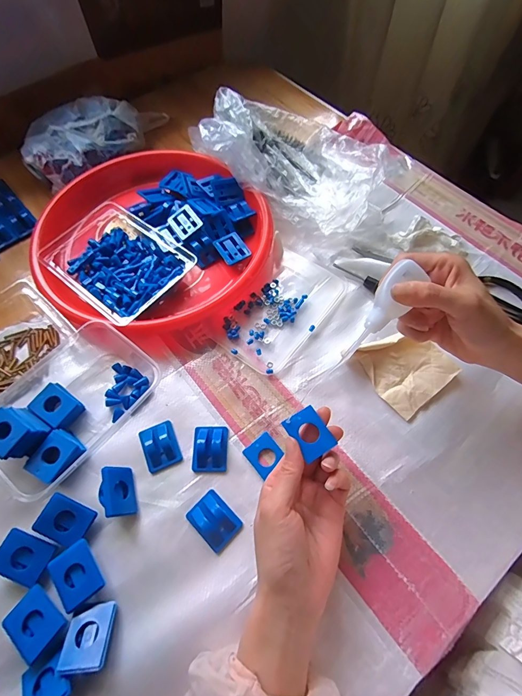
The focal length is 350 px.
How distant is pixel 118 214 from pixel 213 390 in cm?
27.6

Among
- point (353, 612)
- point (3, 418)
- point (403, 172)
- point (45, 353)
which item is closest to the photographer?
point (353, 612)

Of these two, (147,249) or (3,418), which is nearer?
(3,418)

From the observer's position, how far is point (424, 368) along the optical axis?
1.273 ft

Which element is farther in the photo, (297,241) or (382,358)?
(297,241)

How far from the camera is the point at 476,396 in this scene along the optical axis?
0.38 metres

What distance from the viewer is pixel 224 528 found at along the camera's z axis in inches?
12.89

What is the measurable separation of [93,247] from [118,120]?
231mm

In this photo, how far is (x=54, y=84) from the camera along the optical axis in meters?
0.60

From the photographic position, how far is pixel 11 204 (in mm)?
495

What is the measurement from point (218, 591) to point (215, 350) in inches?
9.17

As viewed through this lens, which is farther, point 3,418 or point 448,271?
point 3,418

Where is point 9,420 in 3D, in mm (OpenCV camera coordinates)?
(-238, 68, 340)

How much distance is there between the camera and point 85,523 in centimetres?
32.7

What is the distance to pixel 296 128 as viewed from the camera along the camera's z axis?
1.816ft

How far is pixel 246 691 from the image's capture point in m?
0.23

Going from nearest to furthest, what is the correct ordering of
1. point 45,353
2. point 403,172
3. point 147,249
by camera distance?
1. point 45,353
2. point 147,249
3. point 403,172

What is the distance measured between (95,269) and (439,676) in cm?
56.6

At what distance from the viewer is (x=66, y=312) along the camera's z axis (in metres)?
0.41

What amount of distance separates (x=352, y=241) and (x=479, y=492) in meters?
0.32

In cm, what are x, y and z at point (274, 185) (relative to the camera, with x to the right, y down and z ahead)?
(1.9, -22.4, 48.6)

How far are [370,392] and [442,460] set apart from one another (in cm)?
9.4

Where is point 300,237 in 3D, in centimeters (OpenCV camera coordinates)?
(5.5, -15.2, 48.3)
